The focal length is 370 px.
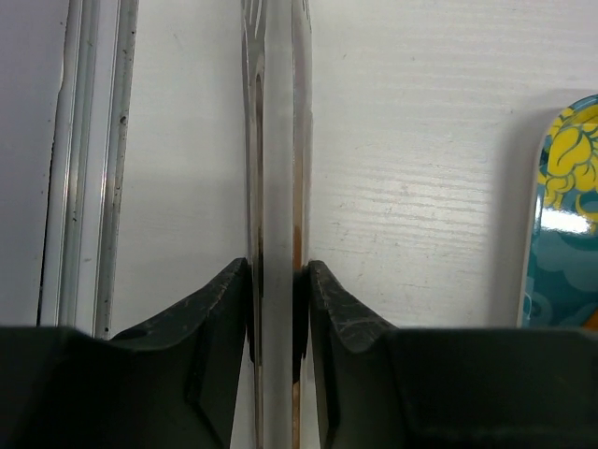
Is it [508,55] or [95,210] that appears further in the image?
[95,210]

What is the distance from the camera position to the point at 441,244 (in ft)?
0.485

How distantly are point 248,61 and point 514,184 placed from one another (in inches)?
4.66

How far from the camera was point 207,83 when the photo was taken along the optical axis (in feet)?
0.497

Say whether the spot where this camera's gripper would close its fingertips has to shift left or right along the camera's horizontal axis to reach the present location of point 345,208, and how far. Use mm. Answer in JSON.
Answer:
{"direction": "right", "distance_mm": 27}

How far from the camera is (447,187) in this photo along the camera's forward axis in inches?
5.79

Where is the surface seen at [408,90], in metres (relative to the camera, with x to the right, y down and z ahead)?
(0.047, -0.055, 0.147)

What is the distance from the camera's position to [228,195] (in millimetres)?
152

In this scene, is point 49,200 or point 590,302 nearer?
point 590,302

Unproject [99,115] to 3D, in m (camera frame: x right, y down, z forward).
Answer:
(-0.085, -0.050, 0.162)

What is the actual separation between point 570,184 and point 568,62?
4.9 cm

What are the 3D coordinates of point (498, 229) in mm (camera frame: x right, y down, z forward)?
(83, 1, 146)

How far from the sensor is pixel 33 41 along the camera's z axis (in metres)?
0.163

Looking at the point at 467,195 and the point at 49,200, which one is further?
the point at 49,200

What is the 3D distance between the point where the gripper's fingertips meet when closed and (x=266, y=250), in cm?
0.9

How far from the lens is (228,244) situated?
153mm

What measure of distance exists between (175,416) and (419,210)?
0.118m

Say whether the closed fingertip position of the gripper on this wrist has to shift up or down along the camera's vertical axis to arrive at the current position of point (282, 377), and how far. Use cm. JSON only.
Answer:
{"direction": "down", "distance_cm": 4.5}

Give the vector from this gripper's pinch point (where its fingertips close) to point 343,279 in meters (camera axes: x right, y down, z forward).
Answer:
(0.026, 0.004, 0.001)

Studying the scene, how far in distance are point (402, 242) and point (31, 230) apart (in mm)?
169

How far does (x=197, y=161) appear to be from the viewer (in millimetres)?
153

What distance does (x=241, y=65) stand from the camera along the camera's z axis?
150 mm

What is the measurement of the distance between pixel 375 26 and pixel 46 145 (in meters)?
0.154

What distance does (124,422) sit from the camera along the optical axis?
0.046m

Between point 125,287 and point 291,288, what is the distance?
0.071 m
